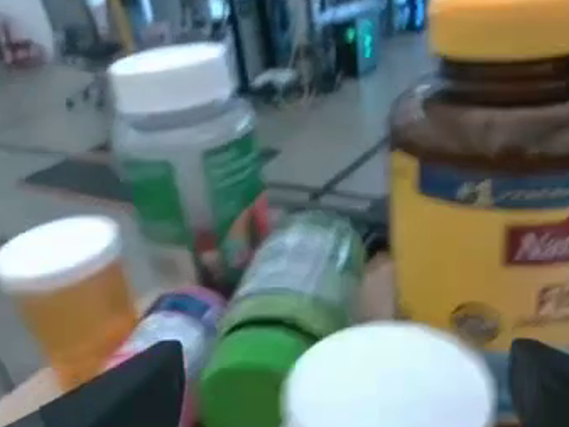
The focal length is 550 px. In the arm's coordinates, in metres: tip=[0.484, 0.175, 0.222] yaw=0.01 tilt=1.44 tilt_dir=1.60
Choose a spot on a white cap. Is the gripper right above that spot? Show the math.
White cap: at (173, 78)
Where the gripper would land: (354, 413)
Error right in the picture: about -0.058 m
Error up in the picture: about 0.139 m
Picture right, in the arm's axes = (cos(yaw), sin(yaw)) = (cos(0.01), sin(0.01)) = (1.000, 0.010)
Picture up, in the arm's axes = (-sin(yaw), cos(yaw)) = (-0.010, 1.000)
Move = error right * picture right + error up * picture up = -0.058 * (1.000, 0.010) + 0.139 * (-0.010, 1.000) = (-0.059, 0.138) m
Goal = tip + move = (0.484, 0.175) + (-0.059, 0.138) = (0.425, 0.313) m
Distance to move = sqrt((-0.059)^2 + 0.138^2) = 0.150 m
Lined up (within 0.02 m)? 0.150 >= 0.02, so no
